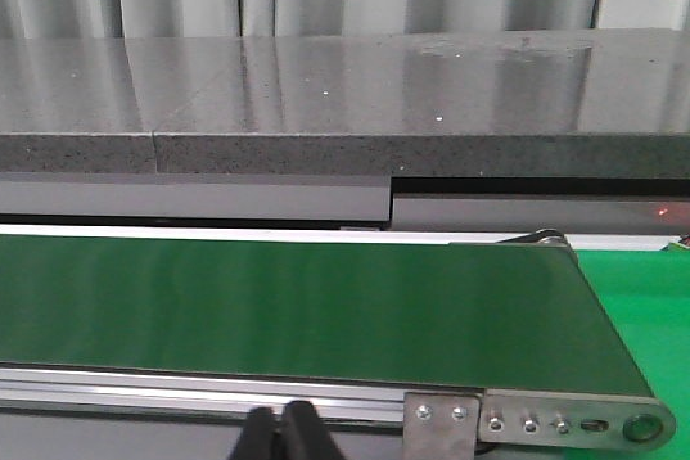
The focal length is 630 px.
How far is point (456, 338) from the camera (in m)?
0.320
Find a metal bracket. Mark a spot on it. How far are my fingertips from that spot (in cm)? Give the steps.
Where the fingertips would meet: at (291, 453), depth ≈ 11.7 cm
Metal bracket: at (440, 419), depth ≈ 29.1 cm
Ahead = object depth − fingertip depth = 29.1 − 11.7 = 17.4 cm
Right of the fingertips ≈ 7.3 cm
Down from the fingertips ≈ 3.2 cm
Total distance = √(ahead² + right² + down²) = √(17.4² + 7.3² + 3.2²) = 19.1 cm
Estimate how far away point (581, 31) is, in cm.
103.0
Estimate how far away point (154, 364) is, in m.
0.312
